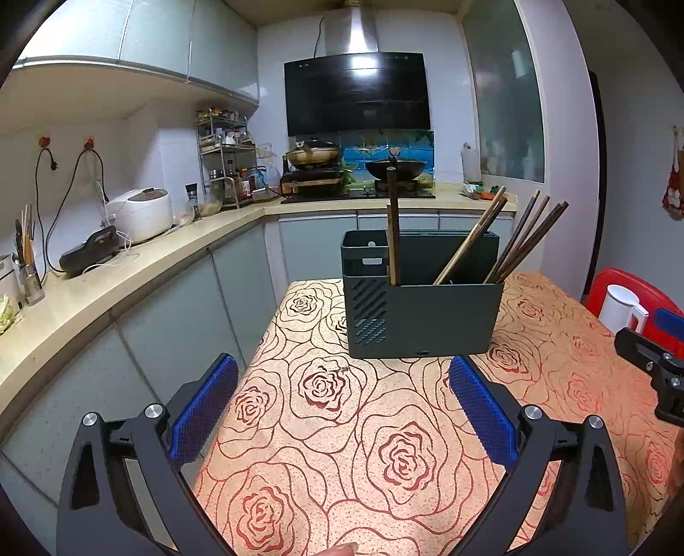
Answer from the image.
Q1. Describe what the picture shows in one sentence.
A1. Gripper jaws with blue pads reach over a rose-patterned table in a kitchen, where a dark container holds several chopsticks.

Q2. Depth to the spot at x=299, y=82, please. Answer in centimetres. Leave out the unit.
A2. 123

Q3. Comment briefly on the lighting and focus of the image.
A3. Brightly lit and mostly sharp

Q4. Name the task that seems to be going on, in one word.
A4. Sorting

